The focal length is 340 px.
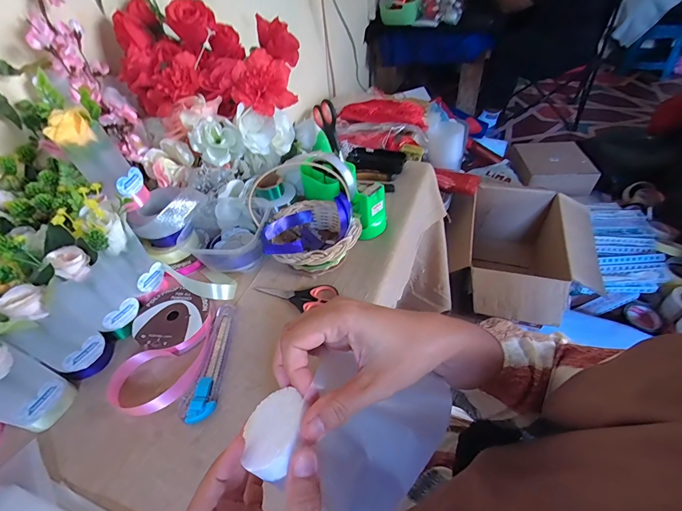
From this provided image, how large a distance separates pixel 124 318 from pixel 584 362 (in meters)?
0.51

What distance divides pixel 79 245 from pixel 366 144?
31.42 inches

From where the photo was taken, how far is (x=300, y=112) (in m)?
1.23

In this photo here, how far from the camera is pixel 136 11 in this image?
0.54m

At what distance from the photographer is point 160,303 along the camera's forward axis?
44.8 centimetres

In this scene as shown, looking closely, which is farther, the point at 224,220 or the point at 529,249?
the point at 529,249

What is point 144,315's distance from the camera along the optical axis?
0.43 meters

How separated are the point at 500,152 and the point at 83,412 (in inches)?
70.08

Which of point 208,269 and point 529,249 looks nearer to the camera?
point 208,269

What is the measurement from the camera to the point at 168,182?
535 millimetres

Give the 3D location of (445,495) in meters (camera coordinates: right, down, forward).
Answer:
(0.105, 0.243, 0.340)

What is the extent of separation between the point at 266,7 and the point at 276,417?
1.05 m

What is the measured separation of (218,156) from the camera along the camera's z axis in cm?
53.1

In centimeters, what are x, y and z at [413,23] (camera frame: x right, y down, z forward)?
(30.6, -98.0, 141.5)

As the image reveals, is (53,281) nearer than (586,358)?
No

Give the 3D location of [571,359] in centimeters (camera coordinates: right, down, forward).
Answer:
(22.3, 10.0, 32.4)

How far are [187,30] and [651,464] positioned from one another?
0.69 metres

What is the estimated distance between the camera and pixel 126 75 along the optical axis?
511 mm

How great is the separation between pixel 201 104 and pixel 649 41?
8.504 feet

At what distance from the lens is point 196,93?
0.51 m

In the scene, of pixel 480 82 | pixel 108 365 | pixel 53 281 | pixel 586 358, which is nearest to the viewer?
pixel 586 358

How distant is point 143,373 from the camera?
397 mm

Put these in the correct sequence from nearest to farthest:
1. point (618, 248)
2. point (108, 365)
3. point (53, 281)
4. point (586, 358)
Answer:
1. point (586, 358)
2. point (53, 281)
3. point (108, 365)
4. point (618, 248)
